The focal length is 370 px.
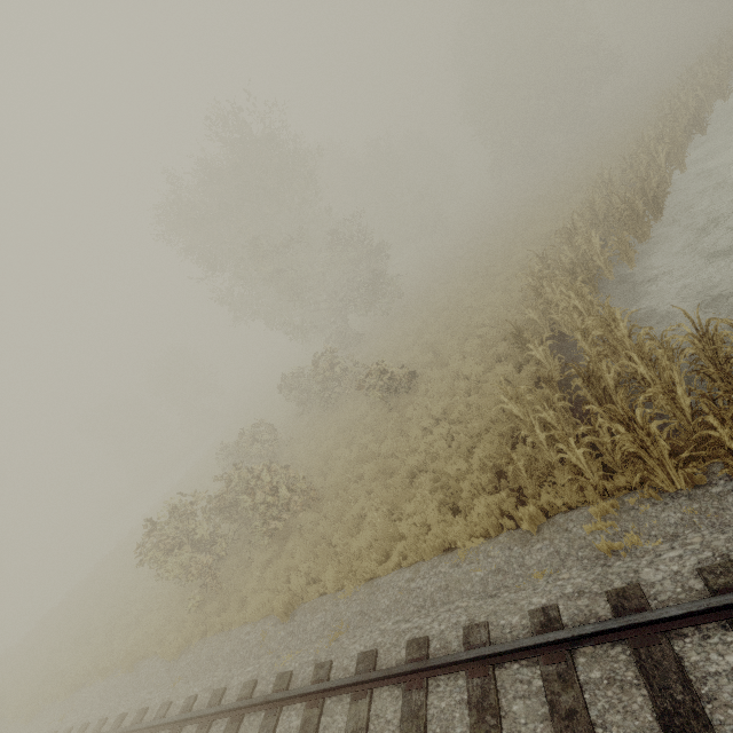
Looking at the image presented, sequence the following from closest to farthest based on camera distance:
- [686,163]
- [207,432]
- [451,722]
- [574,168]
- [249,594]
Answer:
[451,722] < [249,594] < [686,163] < [574,168] < [207,432]

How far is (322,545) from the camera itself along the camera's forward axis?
33.8 ft

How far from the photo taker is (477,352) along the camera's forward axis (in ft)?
44.9

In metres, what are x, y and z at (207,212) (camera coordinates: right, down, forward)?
(-10.23, -9.94, 23.64)

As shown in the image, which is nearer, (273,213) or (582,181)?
(582,181)

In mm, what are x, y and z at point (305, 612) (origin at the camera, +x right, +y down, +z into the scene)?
(-1403, 5624, 8391)

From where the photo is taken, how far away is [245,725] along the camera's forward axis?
6746mm

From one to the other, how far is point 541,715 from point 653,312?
9468 millimetres

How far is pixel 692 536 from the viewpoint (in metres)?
4.66

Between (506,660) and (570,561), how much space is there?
1658 mm

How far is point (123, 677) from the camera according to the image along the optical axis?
11461 mm

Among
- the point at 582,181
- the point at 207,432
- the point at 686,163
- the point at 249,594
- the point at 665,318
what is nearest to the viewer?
the point at 665,318

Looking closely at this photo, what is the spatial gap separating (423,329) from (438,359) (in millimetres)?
4566

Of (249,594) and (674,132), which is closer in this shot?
(249,594)

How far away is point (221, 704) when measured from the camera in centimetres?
722

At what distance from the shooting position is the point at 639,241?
1279 cm

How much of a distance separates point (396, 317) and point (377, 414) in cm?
1363

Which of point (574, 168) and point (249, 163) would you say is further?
point (574, 168)

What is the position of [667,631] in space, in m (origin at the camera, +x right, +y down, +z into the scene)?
(3.31, 2.92, 4.04)

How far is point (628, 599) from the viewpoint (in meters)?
4.44

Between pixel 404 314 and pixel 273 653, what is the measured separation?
21695mm
